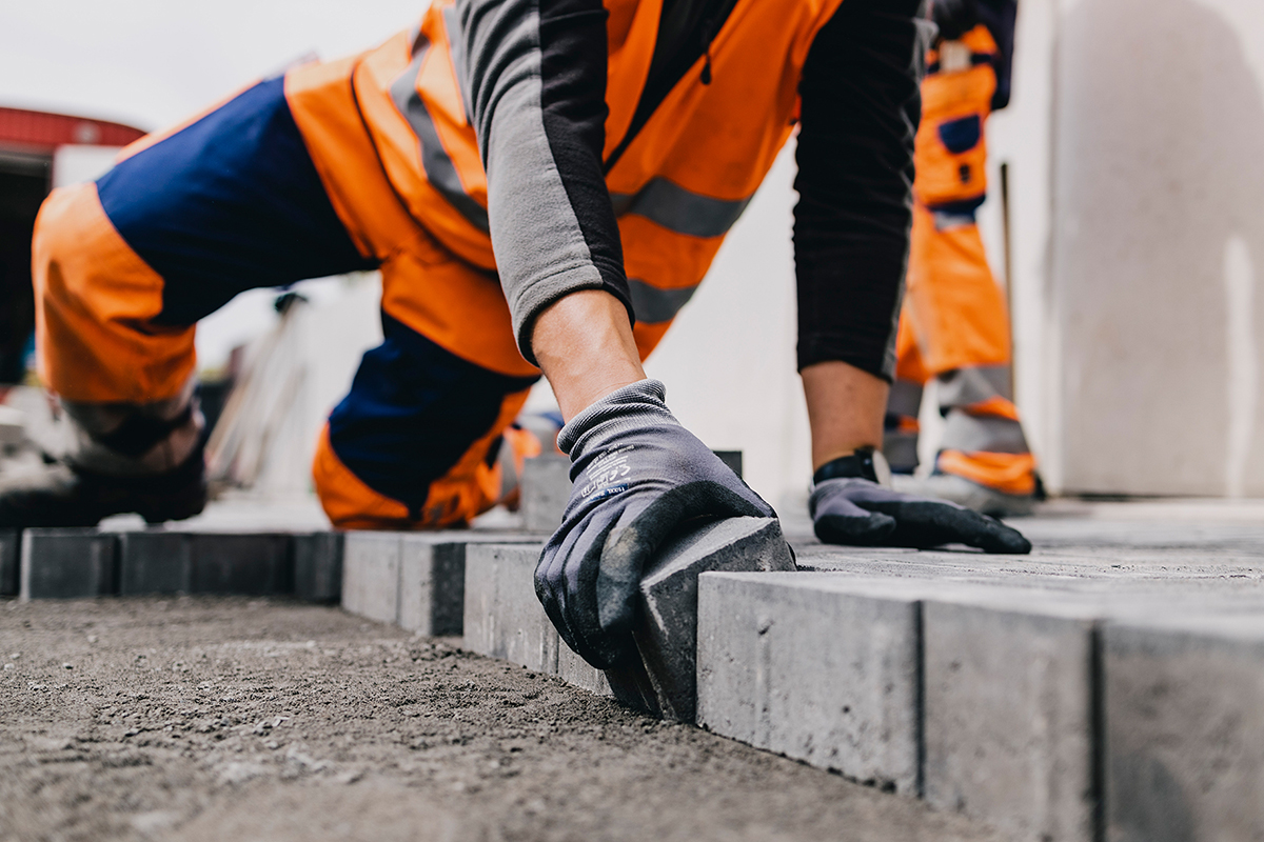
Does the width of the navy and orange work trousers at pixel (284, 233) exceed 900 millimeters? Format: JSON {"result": false}
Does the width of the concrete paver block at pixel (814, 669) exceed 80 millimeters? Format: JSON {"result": true}
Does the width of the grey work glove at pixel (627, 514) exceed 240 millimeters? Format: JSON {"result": false}
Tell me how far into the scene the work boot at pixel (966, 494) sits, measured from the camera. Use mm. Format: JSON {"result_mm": 1917}
